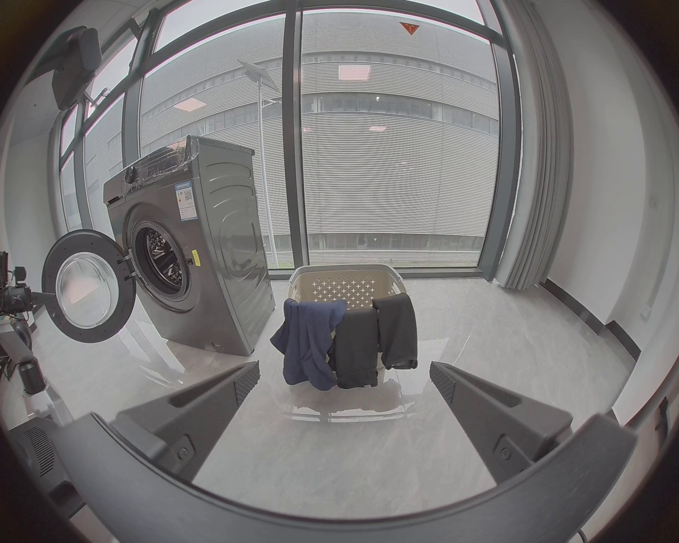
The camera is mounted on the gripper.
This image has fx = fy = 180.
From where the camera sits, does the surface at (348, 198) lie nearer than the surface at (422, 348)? Nope.
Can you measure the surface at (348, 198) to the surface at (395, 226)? 378 millimetres.
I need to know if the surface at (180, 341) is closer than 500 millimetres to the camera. Nope.
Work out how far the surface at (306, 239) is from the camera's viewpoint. 1263 millimetres.
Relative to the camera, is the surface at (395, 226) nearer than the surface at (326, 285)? Nope.
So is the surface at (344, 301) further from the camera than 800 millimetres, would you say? Nope.
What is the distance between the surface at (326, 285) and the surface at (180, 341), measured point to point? 794 millimetres.
